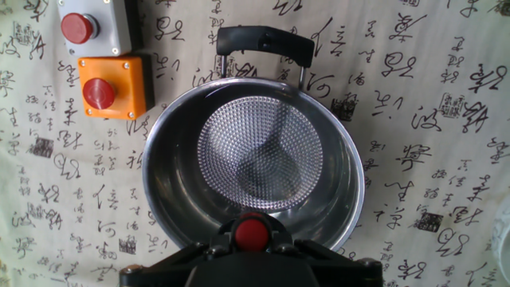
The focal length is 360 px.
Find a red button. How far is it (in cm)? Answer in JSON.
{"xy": [98, 88], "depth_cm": 44.6}
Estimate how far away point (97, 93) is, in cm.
44.7
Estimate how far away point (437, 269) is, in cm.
56.7
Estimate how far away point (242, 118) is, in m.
0.518
